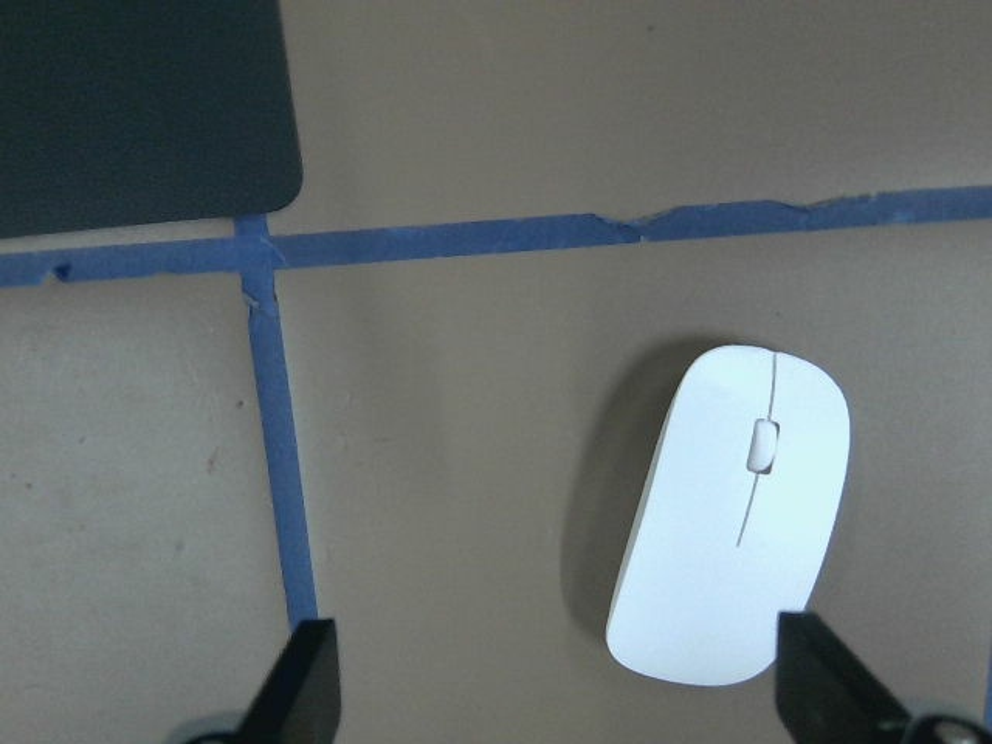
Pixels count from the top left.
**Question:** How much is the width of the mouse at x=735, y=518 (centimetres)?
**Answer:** 5.8 centimetres.

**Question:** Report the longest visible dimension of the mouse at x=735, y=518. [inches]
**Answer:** 4.4 inches.

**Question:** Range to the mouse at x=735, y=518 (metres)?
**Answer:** 0.210 metres.

